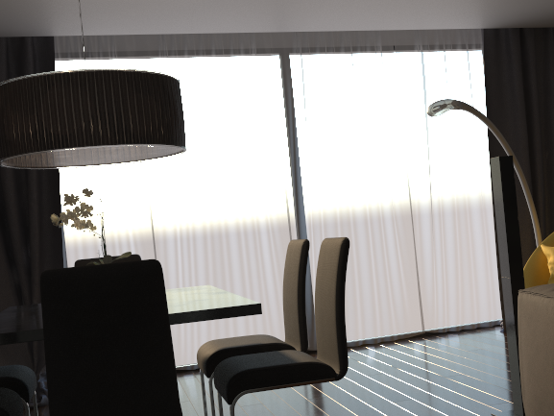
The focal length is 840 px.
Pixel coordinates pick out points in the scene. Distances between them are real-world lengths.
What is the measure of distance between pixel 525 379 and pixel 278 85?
388 centimetres

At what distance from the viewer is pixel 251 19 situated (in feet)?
19.5

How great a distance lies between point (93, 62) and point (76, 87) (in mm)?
3186

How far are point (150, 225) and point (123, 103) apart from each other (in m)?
3.15

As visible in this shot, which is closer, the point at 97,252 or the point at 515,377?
the point at 515,377

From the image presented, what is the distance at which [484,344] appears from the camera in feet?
21.0

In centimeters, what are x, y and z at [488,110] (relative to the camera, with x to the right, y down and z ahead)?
(176, -81, 700)

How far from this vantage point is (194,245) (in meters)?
6.63

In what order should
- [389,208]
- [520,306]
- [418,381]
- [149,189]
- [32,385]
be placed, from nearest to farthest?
[520,306] < [32,385] < [418,381] < [149,189] < [389,208]

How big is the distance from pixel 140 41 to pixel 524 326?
13.4 feet

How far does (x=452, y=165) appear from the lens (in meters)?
7.24

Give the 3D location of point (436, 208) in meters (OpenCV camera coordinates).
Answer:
(1.37, 0.01, 7.22)

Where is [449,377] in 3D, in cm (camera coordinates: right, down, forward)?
(109, 106, 524)

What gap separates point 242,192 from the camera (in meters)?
6.76

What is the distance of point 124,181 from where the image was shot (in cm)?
648

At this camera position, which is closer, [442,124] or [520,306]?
[520,306]

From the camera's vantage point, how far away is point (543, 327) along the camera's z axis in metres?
3.30

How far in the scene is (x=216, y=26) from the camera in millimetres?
6055

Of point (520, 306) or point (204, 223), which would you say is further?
point (204, 223)

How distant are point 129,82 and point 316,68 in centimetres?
374

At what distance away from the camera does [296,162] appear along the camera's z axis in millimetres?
6914

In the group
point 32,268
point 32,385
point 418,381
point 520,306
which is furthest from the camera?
point 32,268

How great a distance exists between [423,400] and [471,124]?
10.9 ft
